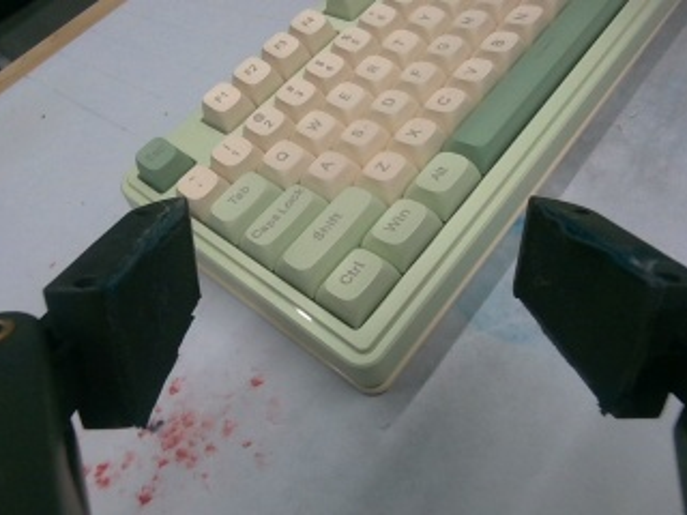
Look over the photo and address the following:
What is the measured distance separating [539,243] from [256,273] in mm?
92

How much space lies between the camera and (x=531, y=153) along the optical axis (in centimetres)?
16.4

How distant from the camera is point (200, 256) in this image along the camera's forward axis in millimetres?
176

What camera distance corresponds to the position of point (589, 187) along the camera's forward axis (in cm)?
17.4

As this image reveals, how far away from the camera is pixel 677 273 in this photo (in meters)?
0.075

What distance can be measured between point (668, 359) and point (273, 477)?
0.370 ft

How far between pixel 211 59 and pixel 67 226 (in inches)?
5.46

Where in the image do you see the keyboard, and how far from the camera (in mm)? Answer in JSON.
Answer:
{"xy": [383, 162], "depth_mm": 165}

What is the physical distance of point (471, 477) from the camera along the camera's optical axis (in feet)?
0.429

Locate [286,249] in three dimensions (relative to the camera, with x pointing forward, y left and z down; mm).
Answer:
(153, 19, -2)

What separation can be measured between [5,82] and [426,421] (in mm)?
452

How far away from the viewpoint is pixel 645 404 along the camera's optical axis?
0.262ft

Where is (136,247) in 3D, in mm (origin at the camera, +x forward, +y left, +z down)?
(84, 38, -2)

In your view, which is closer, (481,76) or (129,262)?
(129,262)

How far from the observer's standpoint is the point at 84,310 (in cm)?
7.2

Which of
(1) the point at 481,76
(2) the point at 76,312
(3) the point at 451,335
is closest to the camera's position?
(2) the point at 76,312

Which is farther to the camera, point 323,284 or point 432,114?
point 432,114

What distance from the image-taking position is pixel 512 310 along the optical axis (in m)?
0.155
